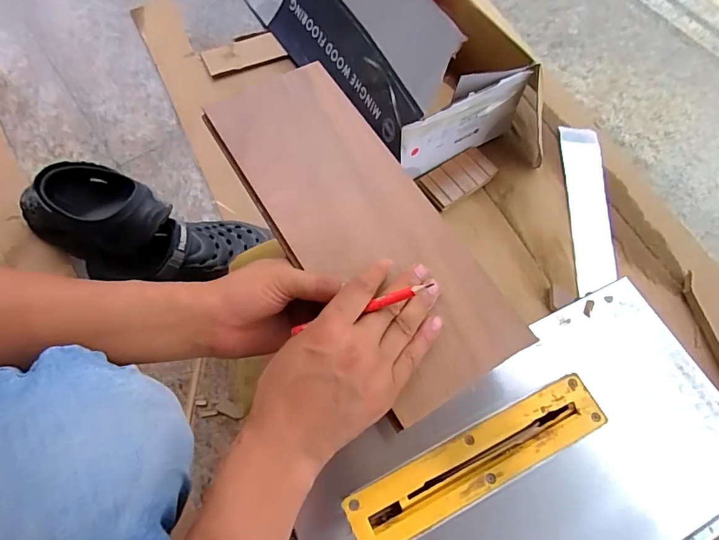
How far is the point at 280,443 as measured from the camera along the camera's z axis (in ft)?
0.971

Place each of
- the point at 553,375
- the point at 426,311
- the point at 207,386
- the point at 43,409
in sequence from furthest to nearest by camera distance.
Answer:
the point at 207,386, the point at 553,375, the point at 426,311, the point at 43,409

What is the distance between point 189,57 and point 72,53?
232 mm

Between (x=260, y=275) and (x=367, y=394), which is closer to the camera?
(x=367, y=394)

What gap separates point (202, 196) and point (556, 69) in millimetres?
745

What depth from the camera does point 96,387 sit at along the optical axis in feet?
0.905

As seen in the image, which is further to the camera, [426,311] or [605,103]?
[605,103]

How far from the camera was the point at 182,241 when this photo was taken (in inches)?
25.95

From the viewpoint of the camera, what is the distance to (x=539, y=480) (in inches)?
15.11

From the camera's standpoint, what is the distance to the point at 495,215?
786mm

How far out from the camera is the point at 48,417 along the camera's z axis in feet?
0.834

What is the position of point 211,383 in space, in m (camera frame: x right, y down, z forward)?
(-0.222, 0.169, 0.673)

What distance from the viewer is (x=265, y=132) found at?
442mm

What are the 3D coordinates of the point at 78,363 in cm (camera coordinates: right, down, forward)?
(-18.7, 6.2, 29.9)

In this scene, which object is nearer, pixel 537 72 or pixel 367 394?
pixel 367 394

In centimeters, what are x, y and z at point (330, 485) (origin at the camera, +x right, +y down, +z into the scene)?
(-2.4, 18.3, 38.2)

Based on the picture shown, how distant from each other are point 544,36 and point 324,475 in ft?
3.175

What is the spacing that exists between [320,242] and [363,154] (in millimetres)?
103

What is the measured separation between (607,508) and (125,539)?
0.362m

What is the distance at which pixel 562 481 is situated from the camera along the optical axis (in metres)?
0.384

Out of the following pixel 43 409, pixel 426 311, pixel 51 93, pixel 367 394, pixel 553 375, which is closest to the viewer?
pixel 43 409

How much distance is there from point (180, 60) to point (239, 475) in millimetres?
897

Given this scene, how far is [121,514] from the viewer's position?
248 millimetres
